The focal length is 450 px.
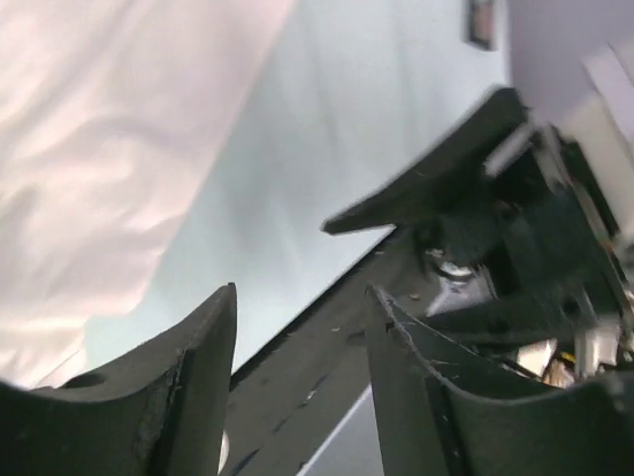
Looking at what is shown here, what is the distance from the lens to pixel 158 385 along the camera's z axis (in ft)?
0.223

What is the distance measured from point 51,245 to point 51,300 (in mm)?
26

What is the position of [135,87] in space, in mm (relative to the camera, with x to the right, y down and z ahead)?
(-95, -79, 232)

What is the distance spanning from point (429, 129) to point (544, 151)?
297mm

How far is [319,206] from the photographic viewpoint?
0.368m

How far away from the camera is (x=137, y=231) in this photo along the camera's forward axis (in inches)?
9.51

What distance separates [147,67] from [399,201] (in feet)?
0.512

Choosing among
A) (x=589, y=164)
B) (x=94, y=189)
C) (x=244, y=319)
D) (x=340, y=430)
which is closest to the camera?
(x=589, y=164)

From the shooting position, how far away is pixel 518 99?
0.212 meters

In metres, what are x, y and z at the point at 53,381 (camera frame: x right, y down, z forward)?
(-0.124, 0.068, 0.207)

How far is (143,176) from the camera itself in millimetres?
242

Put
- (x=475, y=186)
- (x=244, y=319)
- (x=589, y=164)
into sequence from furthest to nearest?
(x=244, y=319), (x=475, y=186), (x=589, y=164)

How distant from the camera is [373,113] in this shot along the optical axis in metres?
0.410

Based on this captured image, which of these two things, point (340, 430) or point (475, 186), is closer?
point (475, 186)

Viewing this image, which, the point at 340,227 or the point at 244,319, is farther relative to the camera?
the point at 244,319

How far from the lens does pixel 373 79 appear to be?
1.326 ft

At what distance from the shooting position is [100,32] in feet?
0.706

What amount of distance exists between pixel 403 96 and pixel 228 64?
223 mm

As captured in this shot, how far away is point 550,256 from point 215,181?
19.3 cm

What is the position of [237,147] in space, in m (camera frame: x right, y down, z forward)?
(-0.052, -0.060, 0.295)

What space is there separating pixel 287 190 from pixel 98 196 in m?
0.144

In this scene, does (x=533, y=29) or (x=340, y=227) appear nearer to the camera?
(x=340, y=227)

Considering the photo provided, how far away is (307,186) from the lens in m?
0.353
